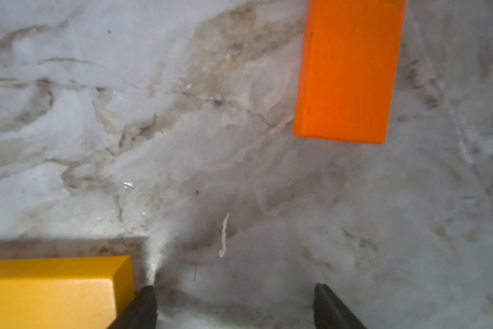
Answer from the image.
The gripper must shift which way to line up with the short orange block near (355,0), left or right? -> Right.
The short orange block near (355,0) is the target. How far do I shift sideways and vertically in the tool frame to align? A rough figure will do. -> Right 4 cm; up 10 cm.
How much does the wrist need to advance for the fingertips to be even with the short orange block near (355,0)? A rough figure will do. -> Approximately 2 cm.
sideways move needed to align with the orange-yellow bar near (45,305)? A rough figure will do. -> Left 7 cm.
